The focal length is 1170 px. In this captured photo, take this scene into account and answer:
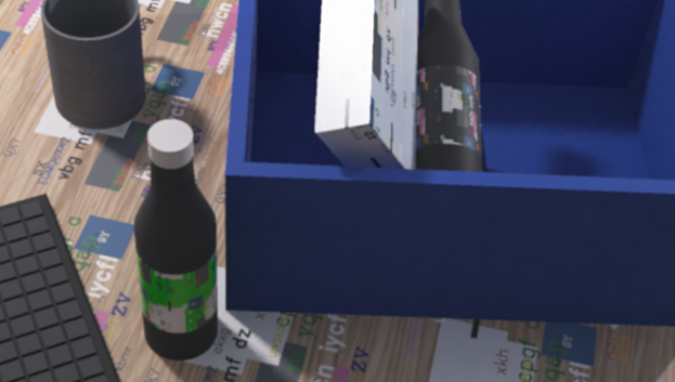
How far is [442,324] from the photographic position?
976mm

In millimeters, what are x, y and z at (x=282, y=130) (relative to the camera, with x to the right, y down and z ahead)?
(-52, -58, 1105)

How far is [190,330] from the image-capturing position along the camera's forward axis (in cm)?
90.6

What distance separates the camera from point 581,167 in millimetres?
1100

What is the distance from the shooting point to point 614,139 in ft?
3.701

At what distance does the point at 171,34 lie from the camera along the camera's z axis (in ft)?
3.895

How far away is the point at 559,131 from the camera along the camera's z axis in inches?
44.47

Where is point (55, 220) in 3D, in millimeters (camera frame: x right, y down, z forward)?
(-242, 25, 1003)

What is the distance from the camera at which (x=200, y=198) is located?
82.9cm

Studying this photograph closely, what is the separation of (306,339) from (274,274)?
0.213ft

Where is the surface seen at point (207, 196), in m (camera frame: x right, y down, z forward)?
(-0.117, 0.005, 1.049)

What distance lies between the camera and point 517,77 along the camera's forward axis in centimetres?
116.4

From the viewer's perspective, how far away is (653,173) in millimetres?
1083
